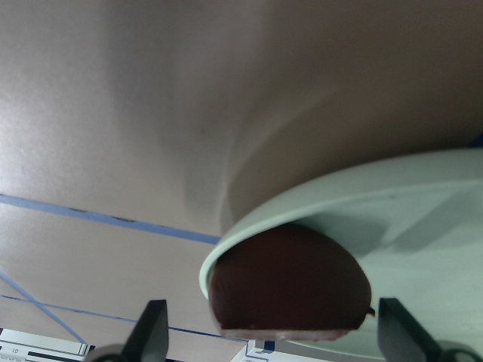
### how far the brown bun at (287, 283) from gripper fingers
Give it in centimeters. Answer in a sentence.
Right now, the brown bun at (287, 283) is 4.2 centimeters from the gripper tips.

